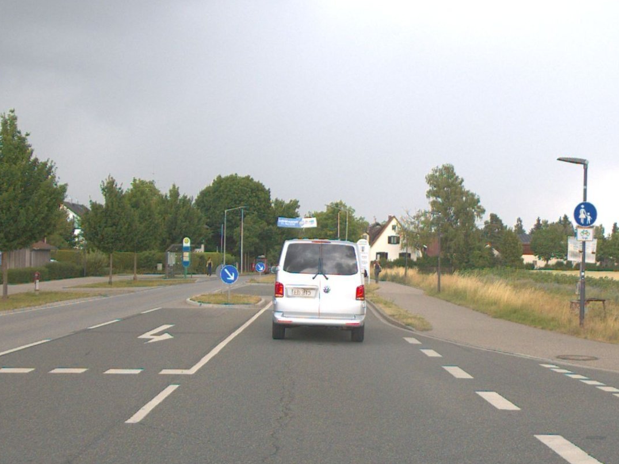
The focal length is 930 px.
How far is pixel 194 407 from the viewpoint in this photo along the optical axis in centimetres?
982

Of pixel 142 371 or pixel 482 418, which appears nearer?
pixel 482 418

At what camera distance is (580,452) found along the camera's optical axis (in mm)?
7472

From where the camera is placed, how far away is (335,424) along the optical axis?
8.89 m

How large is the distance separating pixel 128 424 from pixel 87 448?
1189 millimetres

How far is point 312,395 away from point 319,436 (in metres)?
2.52

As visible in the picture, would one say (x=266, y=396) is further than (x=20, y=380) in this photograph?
No

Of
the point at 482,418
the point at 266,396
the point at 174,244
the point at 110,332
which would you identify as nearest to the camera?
the point at 482,418

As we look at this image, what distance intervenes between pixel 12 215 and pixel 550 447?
33412 mm

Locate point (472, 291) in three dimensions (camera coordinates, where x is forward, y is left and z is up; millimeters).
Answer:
(40925, -7205, -2532)

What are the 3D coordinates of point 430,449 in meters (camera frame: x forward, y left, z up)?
(7.59, -1.00, -1.71)

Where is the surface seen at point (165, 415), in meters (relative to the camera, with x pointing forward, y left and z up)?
(9.17, 1.42, -1.73)

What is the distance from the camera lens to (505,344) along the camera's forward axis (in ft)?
61.8

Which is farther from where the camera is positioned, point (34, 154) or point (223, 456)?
point (34, 154)

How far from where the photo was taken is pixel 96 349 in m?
15.9

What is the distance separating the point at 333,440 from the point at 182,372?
5114mm

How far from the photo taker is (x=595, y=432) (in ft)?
27.7

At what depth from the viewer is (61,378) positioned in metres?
12.0

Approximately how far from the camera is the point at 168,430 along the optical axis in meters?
8.36

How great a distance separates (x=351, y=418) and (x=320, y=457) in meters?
1.92

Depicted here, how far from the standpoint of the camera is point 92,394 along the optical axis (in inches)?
417

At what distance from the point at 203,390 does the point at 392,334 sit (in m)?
10.3

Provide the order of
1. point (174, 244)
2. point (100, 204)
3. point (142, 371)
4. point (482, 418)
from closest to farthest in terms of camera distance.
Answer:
point (482, 418), point (142, 371), point (100, 204), point (174, 244)
